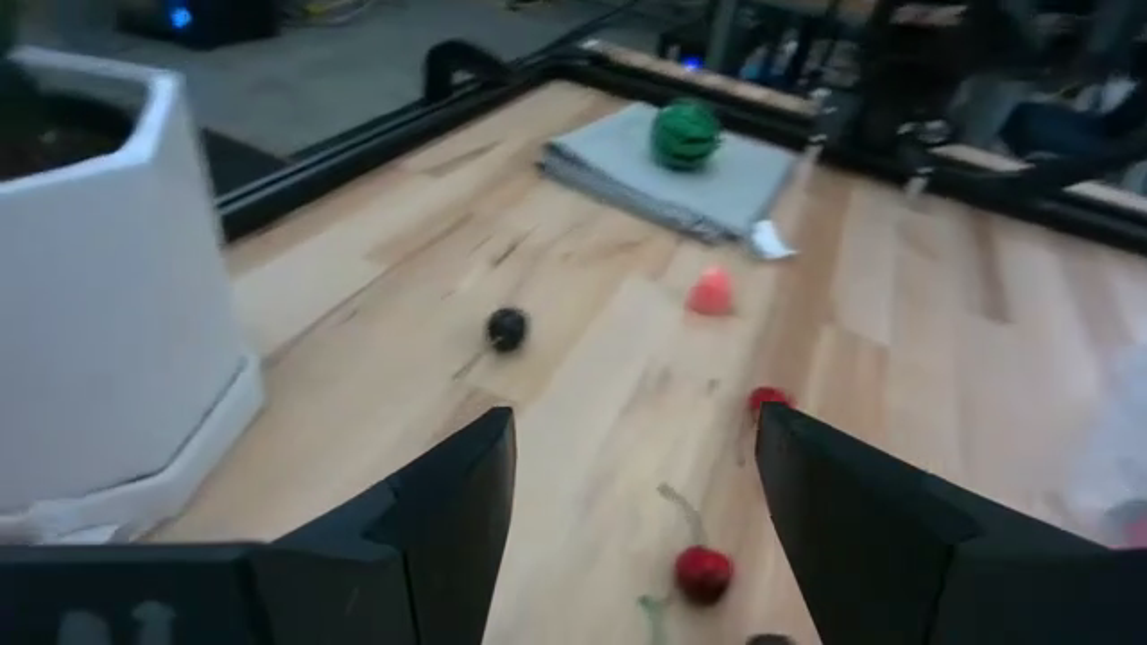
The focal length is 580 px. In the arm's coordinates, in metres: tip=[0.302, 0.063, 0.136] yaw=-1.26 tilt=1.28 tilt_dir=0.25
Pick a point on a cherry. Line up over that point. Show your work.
Cherry: pixel (699, 572)
Going straight down, the gripper lands: below the image
Offset right in the image ≈ 0.059 m
Offset up in the image ≈ 0.048 m
Image right, in the arm's axes = (cos(yaw), sin(yaw)) = (cos(-1.26), sin(-1.26)) = (0.306, -0.952)
Image up, in the arm's axes = (-sin(yaw), cos(yaw)) = (0.952, 0.306)
Move = offset right × image right + offset up × image up = 0.059 × (0.306, -0.952) + 0.048 × (0.952, 0.306) = (0.064, -0.041) m
Target = tip + move = (0.302, 0.063) + (0.064, -0.041) = (0.366, 0.022) m
Length of the move = √(0.064² + (-0.041)²) = 0.076 m
Already lined up (within 0.02 m)? 0.076 ≥ 0.02, so no
